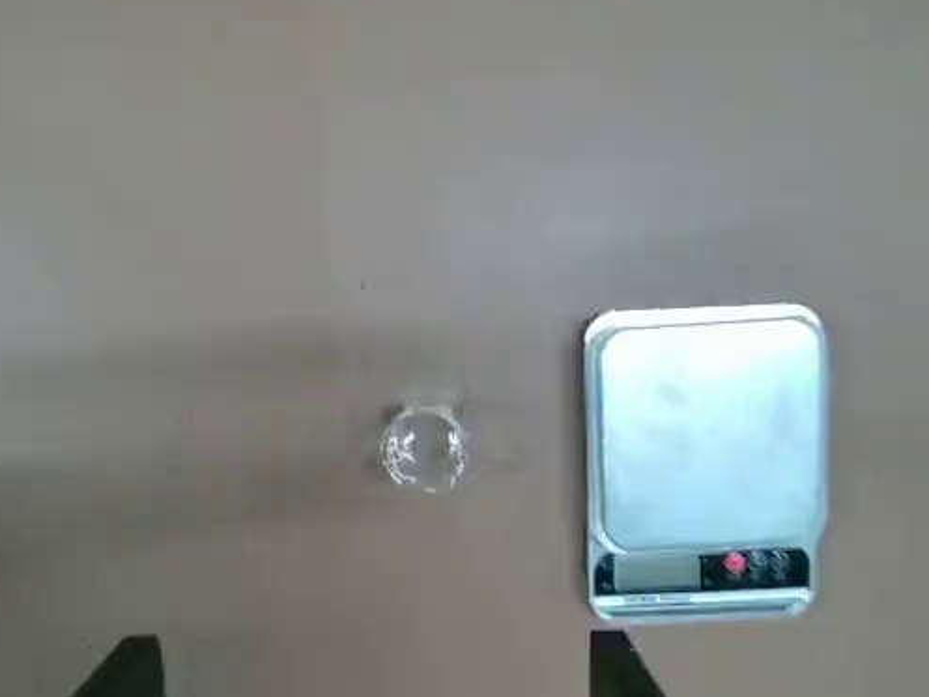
Q1. Which direction of camera yaw, left or right, would bring the white electronic scale near column 705, row 460 closer to the middle of the image?
A1. right

Q2. If the white electronic scale near column 705, row 460 swapped spots with whatever lies at the centre of the frame, would the white electronic scale near column 705, row 460 head right or left?
A2. left

